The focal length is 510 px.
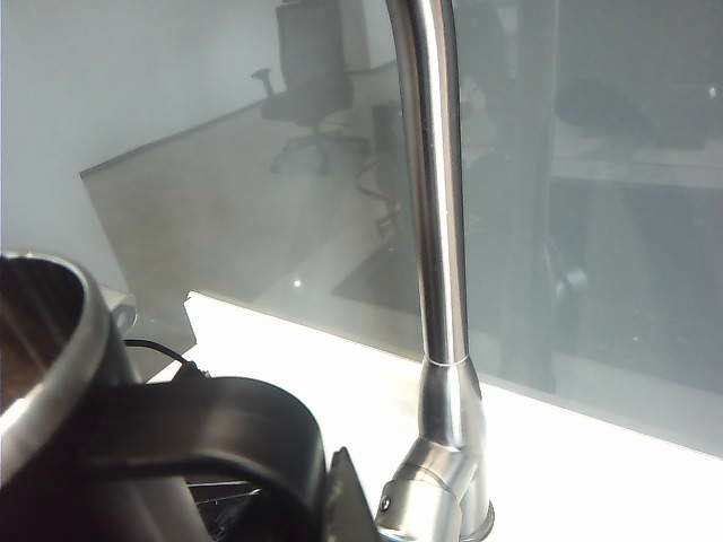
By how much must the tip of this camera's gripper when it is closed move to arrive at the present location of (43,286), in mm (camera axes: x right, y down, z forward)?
(-59, -34, 13)

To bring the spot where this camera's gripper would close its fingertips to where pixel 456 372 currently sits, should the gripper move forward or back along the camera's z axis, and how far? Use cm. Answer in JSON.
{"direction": "forward", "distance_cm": 18.6}

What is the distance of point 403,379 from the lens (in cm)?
38.5

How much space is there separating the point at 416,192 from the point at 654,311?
0.148 metres

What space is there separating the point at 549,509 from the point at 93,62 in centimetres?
47.5

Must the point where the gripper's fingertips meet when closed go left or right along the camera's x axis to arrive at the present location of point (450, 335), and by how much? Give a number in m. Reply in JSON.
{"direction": "right", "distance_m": 0.053}

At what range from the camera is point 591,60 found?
23.3cm

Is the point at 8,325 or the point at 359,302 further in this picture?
the point at 359,302

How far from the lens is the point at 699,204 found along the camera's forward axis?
240mm

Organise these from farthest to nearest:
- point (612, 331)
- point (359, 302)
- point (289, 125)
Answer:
point (359, 302) → point (289, 125) → point (612, 331)

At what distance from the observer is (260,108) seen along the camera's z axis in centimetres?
34.4

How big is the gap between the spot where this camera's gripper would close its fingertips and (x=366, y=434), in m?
0.335

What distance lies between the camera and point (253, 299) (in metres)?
0.465

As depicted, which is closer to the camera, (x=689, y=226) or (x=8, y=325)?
(x=8, y=325)

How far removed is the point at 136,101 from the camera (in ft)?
1.332

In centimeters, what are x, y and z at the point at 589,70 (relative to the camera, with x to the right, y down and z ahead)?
(10.1, -9.1, 23.6)

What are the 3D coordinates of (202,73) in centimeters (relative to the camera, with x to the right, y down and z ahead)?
(-11.3, -13.4, 35.4)

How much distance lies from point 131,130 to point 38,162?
18.4cm

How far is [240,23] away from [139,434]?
30.2cm

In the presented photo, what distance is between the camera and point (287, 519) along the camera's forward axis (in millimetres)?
74

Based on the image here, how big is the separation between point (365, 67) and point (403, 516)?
240 mm

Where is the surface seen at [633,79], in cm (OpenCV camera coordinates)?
(11.7, -8.4, 22.9)

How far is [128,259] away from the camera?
1.786 ft

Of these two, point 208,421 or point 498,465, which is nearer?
point 208,421

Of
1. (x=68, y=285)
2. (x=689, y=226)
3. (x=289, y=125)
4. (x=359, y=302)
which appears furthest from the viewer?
(x=359, y=302)

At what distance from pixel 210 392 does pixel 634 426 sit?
31.7cm

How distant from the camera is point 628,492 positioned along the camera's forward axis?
32.7 cm
